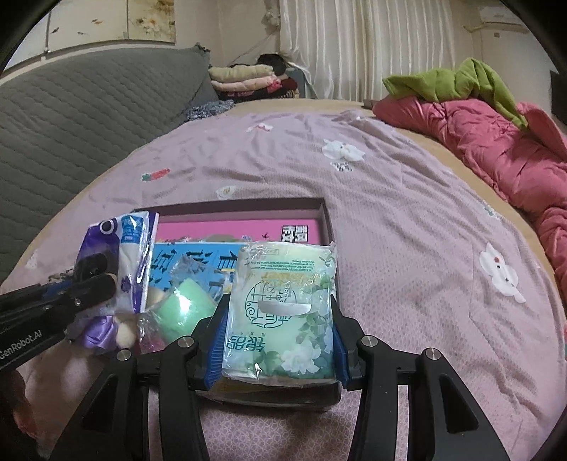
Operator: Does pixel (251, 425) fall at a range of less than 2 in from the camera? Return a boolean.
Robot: false
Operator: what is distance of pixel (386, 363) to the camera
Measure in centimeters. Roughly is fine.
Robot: 6 cm
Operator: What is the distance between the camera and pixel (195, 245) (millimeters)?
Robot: 256 mm
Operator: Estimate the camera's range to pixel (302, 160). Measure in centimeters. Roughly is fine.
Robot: 40 cm
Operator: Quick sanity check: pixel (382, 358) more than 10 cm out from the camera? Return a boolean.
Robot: false
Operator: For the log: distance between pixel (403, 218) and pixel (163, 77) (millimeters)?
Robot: 1312 mm
